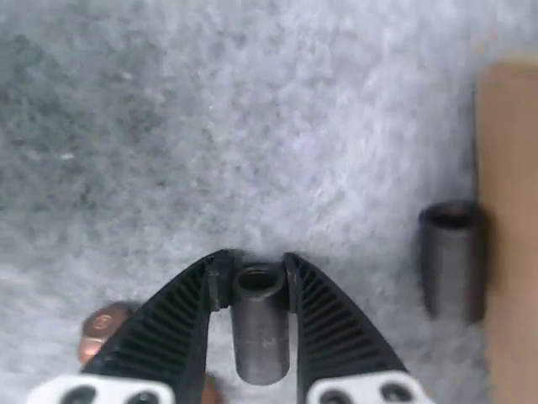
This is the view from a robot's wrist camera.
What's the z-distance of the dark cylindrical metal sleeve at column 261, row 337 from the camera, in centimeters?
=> 11.0
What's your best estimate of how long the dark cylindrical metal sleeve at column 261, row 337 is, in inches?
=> 1.5
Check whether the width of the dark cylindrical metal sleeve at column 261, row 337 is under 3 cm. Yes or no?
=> Yes
